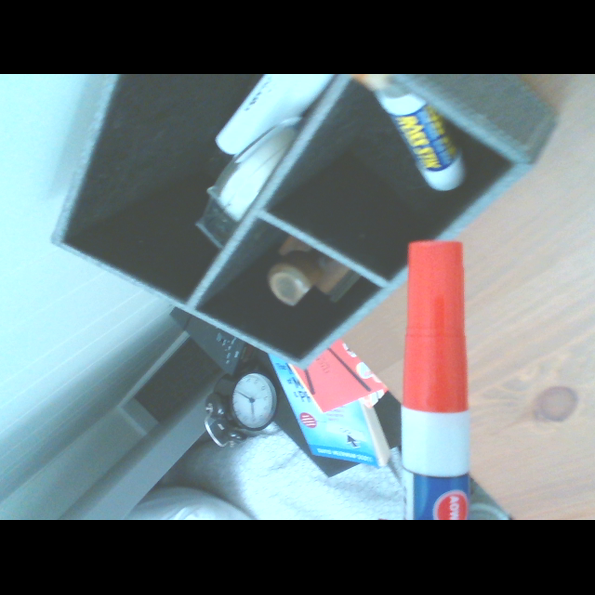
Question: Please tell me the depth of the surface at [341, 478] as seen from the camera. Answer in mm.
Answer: Approx. 1017 millimeters.

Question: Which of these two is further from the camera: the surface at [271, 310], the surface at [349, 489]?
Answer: The surface at [349, 489].

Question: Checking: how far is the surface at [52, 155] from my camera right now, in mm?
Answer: Approx. 290 millimeters.

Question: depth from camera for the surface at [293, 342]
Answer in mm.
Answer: Approx. 342 millimeters.

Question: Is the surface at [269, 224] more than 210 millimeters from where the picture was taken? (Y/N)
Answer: Y.

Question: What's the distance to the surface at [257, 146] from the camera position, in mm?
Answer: Approx. 291 millimeters.

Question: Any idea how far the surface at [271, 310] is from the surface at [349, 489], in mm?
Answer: Approx. 764 millimeters.

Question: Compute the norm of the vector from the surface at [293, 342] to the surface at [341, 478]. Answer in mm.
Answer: Approx. 745 millimeters.

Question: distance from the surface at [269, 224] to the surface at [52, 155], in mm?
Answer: Approx. 115 millimeters.

